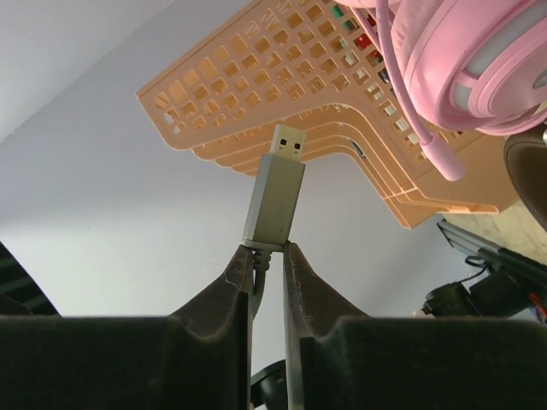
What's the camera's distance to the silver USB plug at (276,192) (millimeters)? Around 140 millimeters.
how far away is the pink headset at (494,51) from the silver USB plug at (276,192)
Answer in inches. Around 3.8 inches.
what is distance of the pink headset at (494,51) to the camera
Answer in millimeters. Around 138 millimeters.
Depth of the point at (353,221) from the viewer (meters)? Around 0.836 meters.
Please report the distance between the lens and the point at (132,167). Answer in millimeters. Around 870 millimeters.
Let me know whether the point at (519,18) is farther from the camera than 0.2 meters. No.
